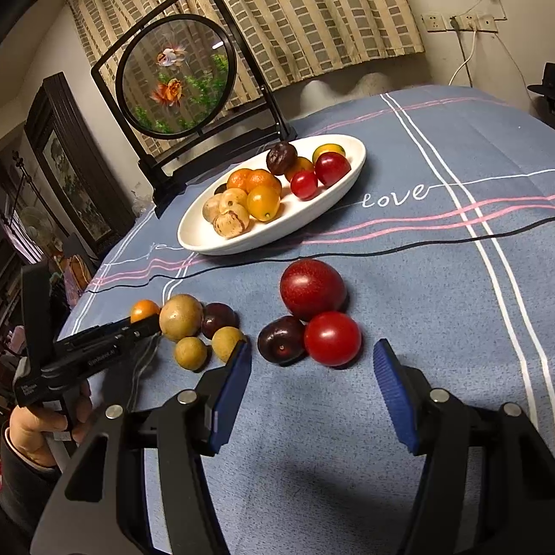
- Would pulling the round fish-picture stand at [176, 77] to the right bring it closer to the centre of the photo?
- yes
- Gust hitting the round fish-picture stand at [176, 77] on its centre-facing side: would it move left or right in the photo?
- left
